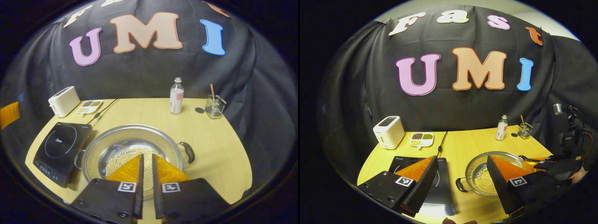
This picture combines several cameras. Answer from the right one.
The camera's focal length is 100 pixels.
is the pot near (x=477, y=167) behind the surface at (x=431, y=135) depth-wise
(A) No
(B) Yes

(A)

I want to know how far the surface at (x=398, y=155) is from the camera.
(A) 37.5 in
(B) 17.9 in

(B)

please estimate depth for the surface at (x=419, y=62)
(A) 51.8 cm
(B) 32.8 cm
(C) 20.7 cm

(A)

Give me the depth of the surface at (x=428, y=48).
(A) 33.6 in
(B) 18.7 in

(B)

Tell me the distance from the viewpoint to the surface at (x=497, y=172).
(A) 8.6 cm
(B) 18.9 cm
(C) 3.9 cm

(A)

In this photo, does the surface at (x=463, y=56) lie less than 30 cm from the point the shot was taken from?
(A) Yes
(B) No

(B)

